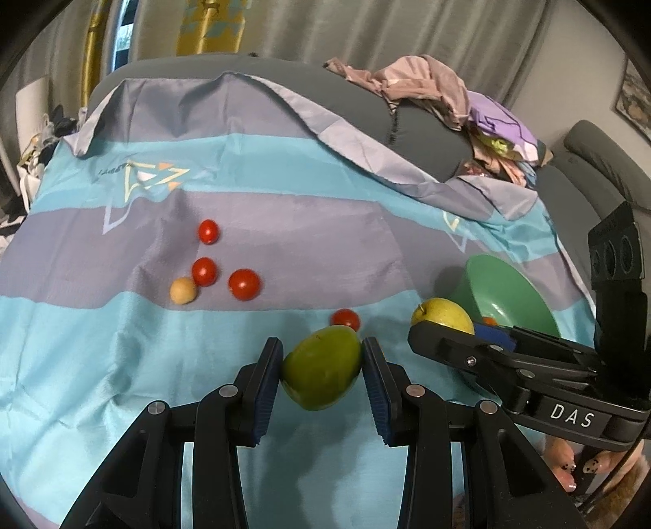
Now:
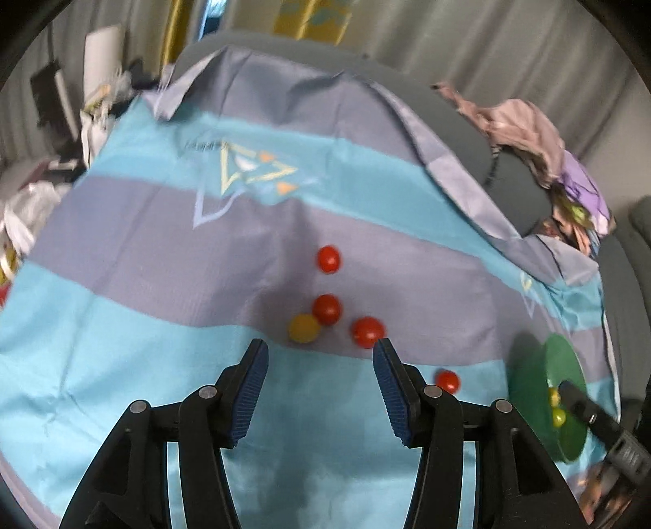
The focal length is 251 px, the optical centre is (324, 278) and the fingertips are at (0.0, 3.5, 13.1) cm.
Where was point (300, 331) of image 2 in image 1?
[180, 293]
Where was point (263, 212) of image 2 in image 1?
[152, 207]
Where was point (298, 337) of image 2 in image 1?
[178, 299]
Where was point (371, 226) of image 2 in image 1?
[252, 195]
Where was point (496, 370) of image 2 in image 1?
[407, 300]
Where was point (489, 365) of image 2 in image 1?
[397, 297]
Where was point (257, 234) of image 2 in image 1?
[145, 225]
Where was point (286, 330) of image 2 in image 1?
[168, 295]
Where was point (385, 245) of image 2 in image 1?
[268, 209]
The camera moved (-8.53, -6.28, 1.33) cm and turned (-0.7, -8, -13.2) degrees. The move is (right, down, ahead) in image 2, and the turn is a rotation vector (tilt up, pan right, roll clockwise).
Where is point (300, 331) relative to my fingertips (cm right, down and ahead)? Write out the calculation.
Same point in image 1: (180, 293)
Lens distortion: too large to triangulate
Depth ≈ 20.7 cm
Right of the camera = (x - centre x) * depth / focal length = (300 - 324) * 20.7 / 251 = -2.0 cm
Down from the camera = (y - centre y) * depth / focal length = (331 - 278) * 20.7 / 251 = 4.4 cm
Offset = (right, down, depth) - fingertips = (-2.0, 4.4, 20.7) - (0.0, 3.5, 13.1) = (-2.0, 0.9, 7.6) cm
Would closing now pinch that exact spot? no
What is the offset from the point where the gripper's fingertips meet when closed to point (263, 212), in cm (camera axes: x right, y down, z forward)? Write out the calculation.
Same point in image 1: (152, 207)
Lens distortion: too large to triangulate
Depth ≈ 26.2 cm
Right of the camera ≈ -6.6 cm
Down from the camera ≈ -7.3 cm
Offset = (right, down, depth) - fingertips = (-6.6, -7.3, 26.2) - (0.0, 3.5, 13.1) = (-6.6, -10.8, 13.1) cm
Would closing now pinch that exact spot? no
